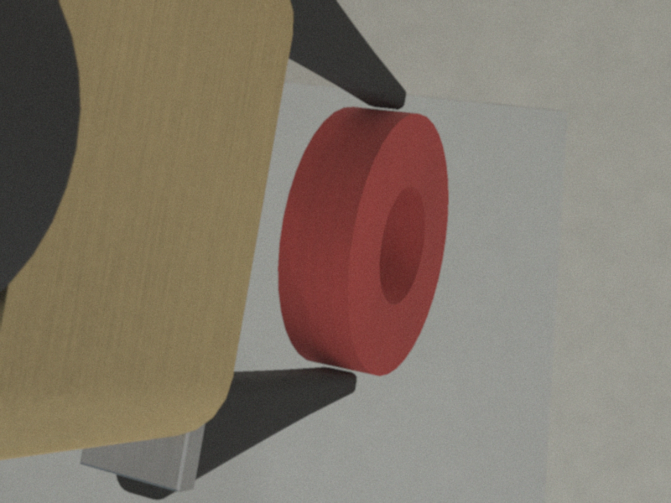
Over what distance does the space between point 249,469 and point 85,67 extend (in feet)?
1.555

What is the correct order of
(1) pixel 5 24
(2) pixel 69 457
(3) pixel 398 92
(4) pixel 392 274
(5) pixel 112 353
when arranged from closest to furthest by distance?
(1) pixel 5 24 < (5) pixel 112 353 < (3) pixel 398 92 < (4) pixel 392 274 < (2) pixel 69 457

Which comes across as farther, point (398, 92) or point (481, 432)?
point (481, 432)

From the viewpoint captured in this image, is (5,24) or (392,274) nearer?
(5,24)

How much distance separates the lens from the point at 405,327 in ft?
0.987

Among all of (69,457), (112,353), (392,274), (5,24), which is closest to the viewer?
(5,24)

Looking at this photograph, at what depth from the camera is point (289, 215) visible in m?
0.264

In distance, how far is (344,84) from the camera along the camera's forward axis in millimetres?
262

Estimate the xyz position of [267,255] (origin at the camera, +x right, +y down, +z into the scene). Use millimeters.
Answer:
(-40, 2, 627)

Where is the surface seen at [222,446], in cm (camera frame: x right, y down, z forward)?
(-2.3, 4.0, 22.1)

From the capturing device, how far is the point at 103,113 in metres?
0.149

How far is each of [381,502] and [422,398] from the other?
0.201 ft

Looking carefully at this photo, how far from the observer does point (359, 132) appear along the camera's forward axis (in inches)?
10.66

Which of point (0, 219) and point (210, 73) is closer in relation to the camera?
point (0, 219)

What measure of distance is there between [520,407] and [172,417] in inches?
17.57

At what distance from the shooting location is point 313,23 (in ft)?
0.753

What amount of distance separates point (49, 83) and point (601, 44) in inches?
56.29

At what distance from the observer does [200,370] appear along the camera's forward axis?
0.604 ft

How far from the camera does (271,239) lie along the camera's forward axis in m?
0.630

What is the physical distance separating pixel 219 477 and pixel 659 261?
0.941 metres

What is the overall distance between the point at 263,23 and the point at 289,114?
0.466 meters

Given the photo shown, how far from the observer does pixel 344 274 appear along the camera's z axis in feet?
0.849

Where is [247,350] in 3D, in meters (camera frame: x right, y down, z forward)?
(-0.050, 0.056, 0.612)
